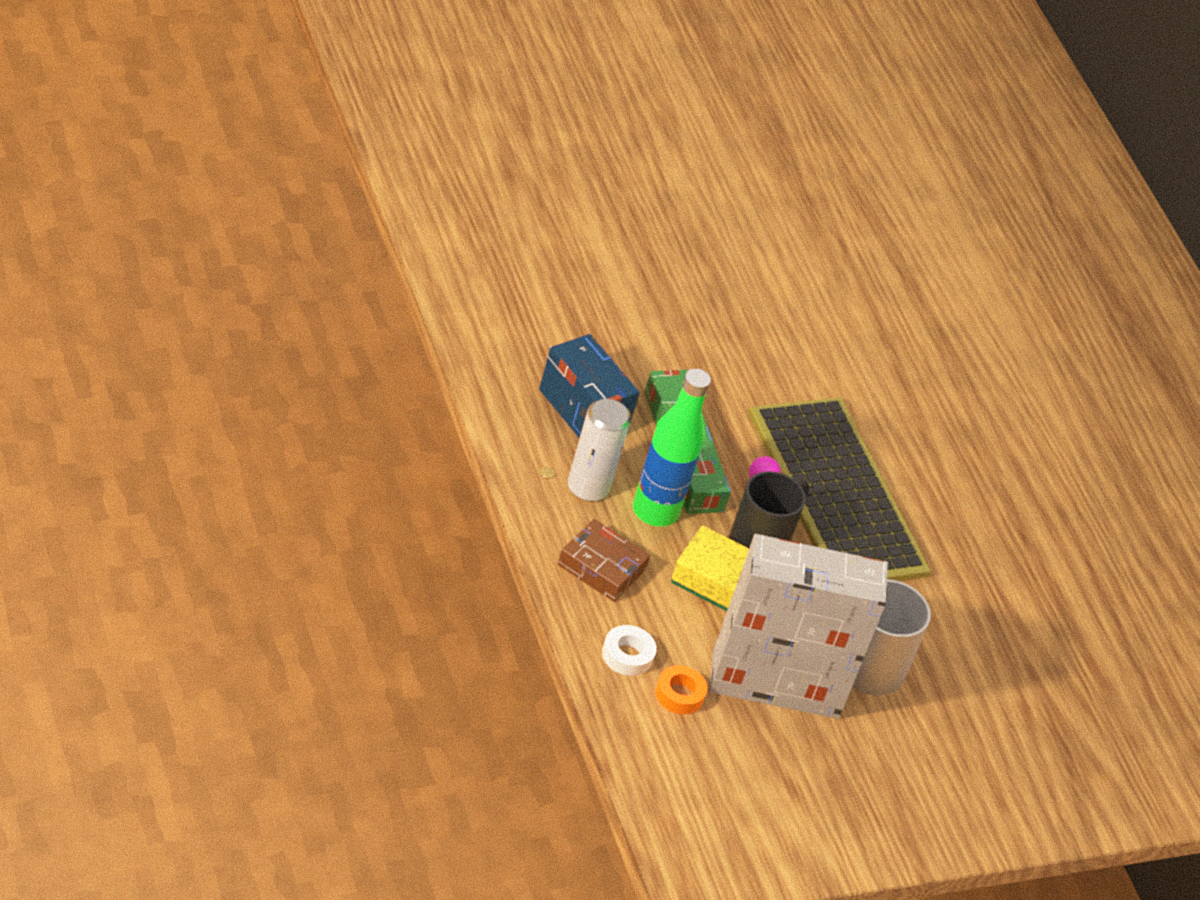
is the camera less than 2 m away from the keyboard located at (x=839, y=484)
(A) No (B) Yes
A
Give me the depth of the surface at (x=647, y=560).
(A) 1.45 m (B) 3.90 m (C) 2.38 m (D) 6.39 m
B
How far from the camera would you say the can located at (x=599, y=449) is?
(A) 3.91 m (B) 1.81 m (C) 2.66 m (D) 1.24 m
A
